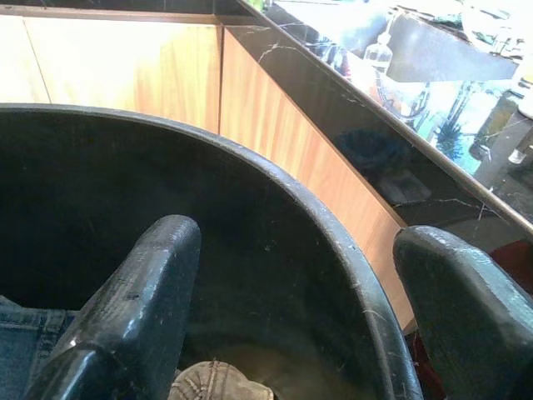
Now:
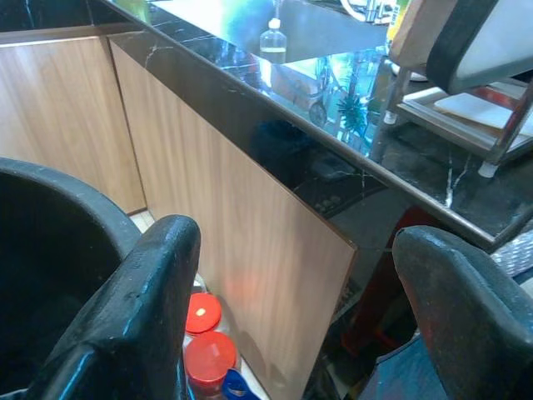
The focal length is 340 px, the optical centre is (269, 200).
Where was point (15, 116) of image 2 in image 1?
[130, 85]
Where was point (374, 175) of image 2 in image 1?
[496, 211]
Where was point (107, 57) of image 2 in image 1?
[218, 45]
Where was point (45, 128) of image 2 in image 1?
[151, 100]
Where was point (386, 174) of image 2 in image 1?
[511, 213]
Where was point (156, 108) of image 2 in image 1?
[256, 100]
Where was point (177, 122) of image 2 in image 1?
[276, 117]
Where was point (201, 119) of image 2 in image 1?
[303, 119]
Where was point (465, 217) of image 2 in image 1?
out of view
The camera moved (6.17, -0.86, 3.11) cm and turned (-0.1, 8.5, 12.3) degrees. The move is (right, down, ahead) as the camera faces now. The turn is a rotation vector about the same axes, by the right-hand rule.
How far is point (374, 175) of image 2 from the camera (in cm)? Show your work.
Match in image 1: (496, 211)
Lens distortion: small
Without the rotation = (496, 211) rotated by (0.1, -8.5, -12.3) degrees = (427, 170)
Disparity in x = 427 - 374 = 53 px
Pixels from centre = 427 - 269 = 158 px
Depth = (focal length * move right - pixels from centre * move ahead) / disparity = (340 * 6.17 - 158 * 3.11) / 53 = (2097.8 - 491.38) / 53 = 1606.42 / 53 = 30.3 cm
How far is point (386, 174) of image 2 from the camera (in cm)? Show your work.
Match in image 1: (511, 213)
Lens distortion: small
Without the rotation = (511, 213) rotated by (0.1, -8.5, -12.3) degrees = (440, 169)
Disparity in x = 440 - 386 = 54 px
Pixels from centre = 440 - 269 = 171 px
Depth = (focal length * move right - pixels from centre * move ahead) / disparity = (340 * 6.17 - 171 * 3.11) / 54 = (2097.8 - 531.81) / 54 = 1565.99 / 54 = 29.0 cm
